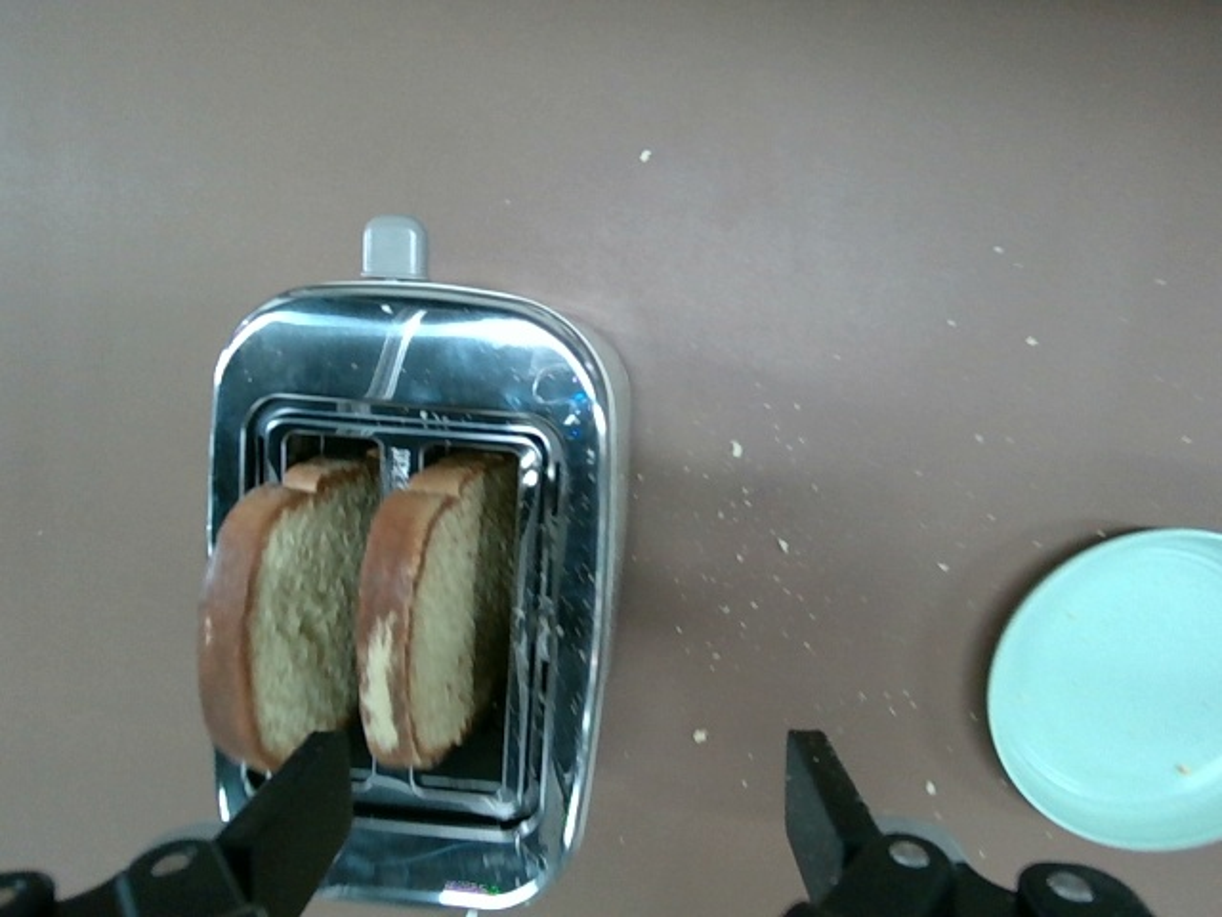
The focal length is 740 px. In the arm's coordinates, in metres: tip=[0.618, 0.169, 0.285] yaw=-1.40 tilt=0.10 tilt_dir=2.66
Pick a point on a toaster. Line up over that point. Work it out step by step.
Toaster: pixel (401, 363)
Going straight down, the gripper lands at: (609, 579)
Offset right in the image ≈ -0.071 m
Offset up in the image ≈ 0.081 m
Image right, in the arm's axes = (cos(yaw), sin(yaw)) = (cos(-1.40), sin(-1.40)) = (0.170, -0.985)
Image up, in the arm's axes = (-sin(yaw), cos(yaw)) = (0.985, 0.170)
Move = offset right * image right + offset up * image up = -0.071 * (0.170, -0.985) + 0.081 * (0.985, 0.170) = (0.068, 0.084) m
Target = tip + move = (0.618, 0.169) + (0.068, 0.084) = (0.686, 0.253) m
Distance to move = sqrt(0.068^2 + 0.084^2) = 0.108 m
Already lined up (within 0.02 m)? 0.108 >= 0.02, so no
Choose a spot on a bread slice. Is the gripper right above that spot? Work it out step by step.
Bread slice: pixel (277, 606)
Going straight down, the gripper lands at: (609, 579)
Offset right in the image ≈ -0.107 m
Offset up in the image ≈ 0.003 m
Image right, in the arm's axes = (cos(yaw), sin(yaw)) = (cos(-1.40), sin(-1.40)) = (0.170, -0.985)
Image up, in the arm's axes = (-sin(yaw), cos(yaw)) = (0.985, 0.170)
Move = offset right * image right + offset up * image up = -0.107 * (0.170, -0.985) + 0.003 * (0.985, 0.170) = (-0.015, 0.106) m
Target = tip + move = (0.618, 0.169) + (-0.015, 0.106) = (0.603, 0.275) m
Distance to move = sqrt((-0.015)^2 + 0.106^2) = 0.107 m
Lined up (within 0.02 m)? 0.107 >= 0.02, so no
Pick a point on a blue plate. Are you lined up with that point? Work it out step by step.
Blue plate: pixel (1104, 679)
Going straight down, the gripper lands at: (609, 579)
Offset right in the image ≈ 0.289 m
Offset up in the image ≈ -0.120 m
Image right, in the arm's axes = (cos(yaw), sin(yaw)) = (cos(-1.40), sin(-1.40)) = (0.170, -0.985)
Image up, in the arm's axes = (-sin(yaw), cos(yaw)) = (0.985, 0.170)
Move = offset right * image right + offset up * image up = 0.289 * (0.170, -0.985) + (-0.120) * (0.985, 0.170) = (-0.069, -0.305) m
Target = tip + move = (0.618, 0.169) + (-0.069, -0.305) = (0.549, -0.136) m
Distance to move = sqrt((-0.069)^2 + (-0.305)^2) = 0.313 m
Lined up (within 0.02 m)? 0.313 >= 0.02, so no
